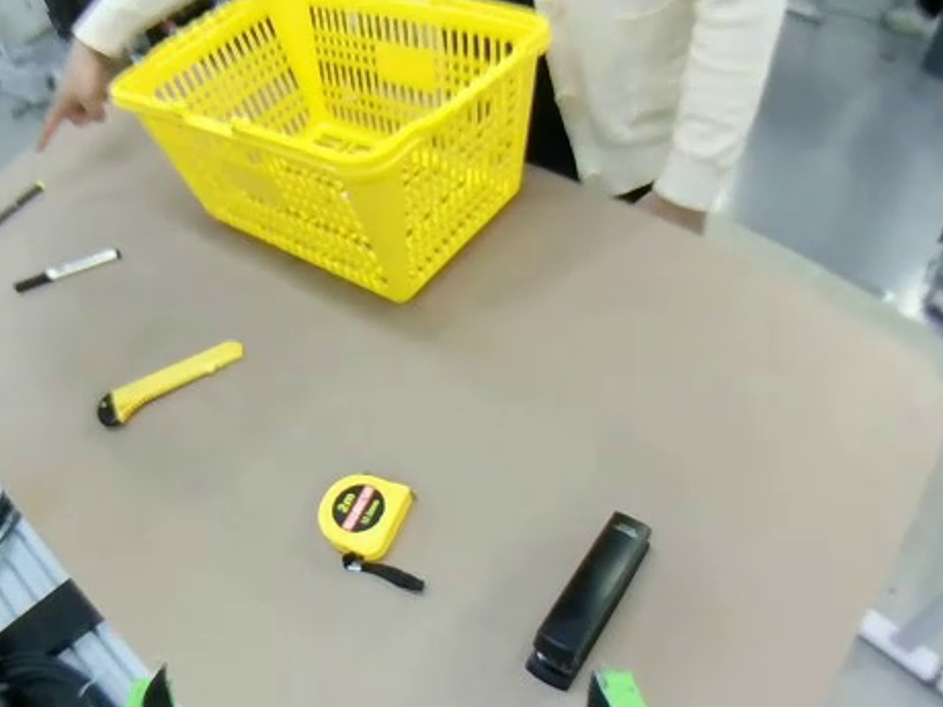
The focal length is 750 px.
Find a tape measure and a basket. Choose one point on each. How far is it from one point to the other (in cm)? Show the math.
Tape measure: at (365, 507), depth ≈ 53.0 cm
Basket: at (339, 117), depth ≈ 79.5 cm
Gap in the image plane ≈ 42.9 cm
Depth gap = 79.5 - 53.0 = 26.5 cm
Total distance = √(gap in the image plane² + depth gap²) = √(42.9² + 26.5²) = 50.4 cm
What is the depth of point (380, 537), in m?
0.517
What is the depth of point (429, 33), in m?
0.628
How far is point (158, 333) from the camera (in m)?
0.698
